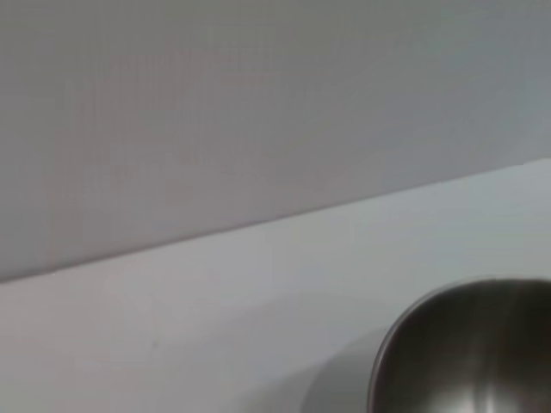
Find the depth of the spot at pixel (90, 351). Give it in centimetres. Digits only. 34.9
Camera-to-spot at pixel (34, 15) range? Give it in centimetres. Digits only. 25.8
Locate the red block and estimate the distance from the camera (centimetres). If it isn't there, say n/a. n/a
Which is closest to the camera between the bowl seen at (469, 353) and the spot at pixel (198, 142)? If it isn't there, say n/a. bowl seen at (469, 353)
